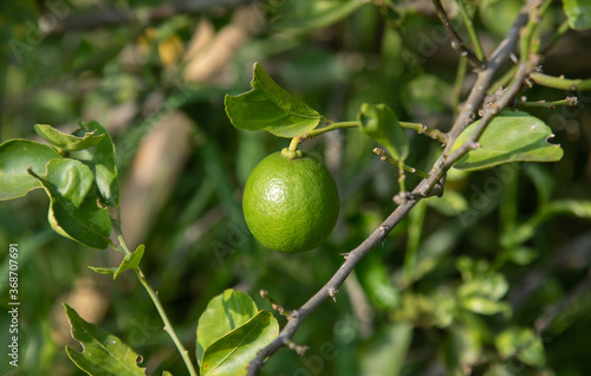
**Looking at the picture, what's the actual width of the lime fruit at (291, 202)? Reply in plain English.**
I'd estimate 4.3 cm.

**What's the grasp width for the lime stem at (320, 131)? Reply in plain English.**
It measures about 0.3 cm.

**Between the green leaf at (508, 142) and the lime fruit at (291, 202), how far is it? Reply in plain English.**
I'd say 10.0 cm.

